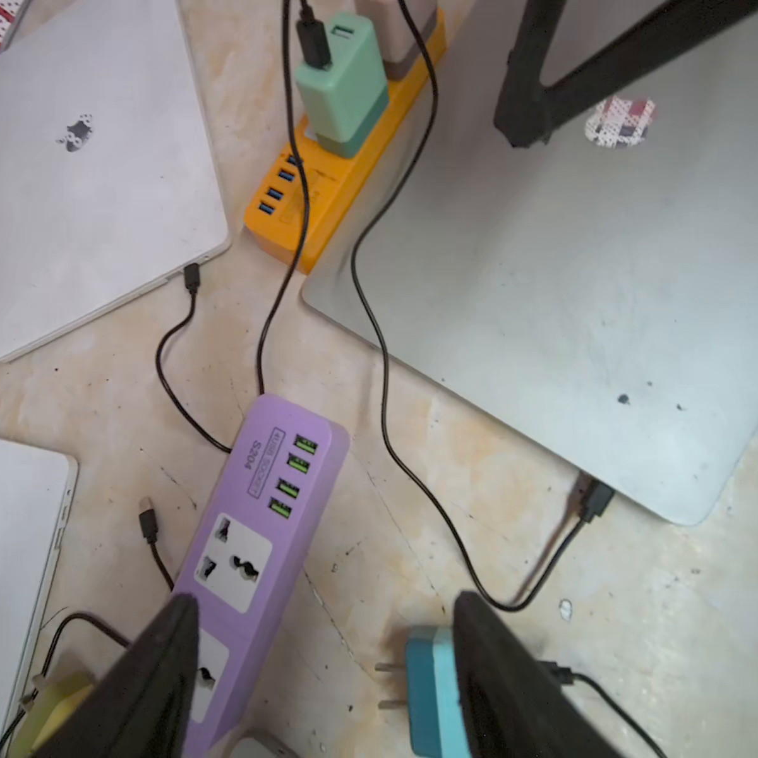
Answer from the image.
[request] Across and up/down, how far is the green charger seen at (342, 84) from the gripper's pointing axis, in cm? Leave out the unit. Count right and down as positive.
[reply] [+1.1, -11.2]
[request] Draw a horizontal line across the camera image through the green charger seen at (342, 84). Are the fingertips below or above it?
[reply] below
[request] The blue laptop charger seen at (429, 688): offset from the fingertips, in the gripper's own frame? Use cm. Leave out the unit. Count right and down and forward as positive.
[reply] [+4.5, +9.8, +3.8]
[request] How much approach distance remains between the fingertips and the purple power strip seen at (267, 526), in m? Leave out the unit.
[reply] 0.091
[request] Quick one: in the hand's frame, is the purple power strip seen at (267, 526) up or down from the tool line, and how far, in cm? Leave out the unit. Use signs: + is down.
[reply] +6.7
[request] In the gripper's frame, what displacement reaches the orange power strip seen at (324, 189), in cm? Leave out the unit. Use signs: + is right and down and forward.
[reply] [+0.3, -6.7, +19.7]
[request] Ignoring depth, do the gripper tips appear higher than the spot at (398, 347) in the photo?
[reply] nope
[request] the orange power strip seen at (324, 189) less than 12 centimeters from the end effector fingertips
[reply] nope
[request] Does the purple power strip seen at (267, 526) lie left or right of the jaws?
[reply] left
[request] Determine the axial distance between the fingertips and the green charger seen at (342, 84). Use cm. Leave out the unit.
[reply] 17.5
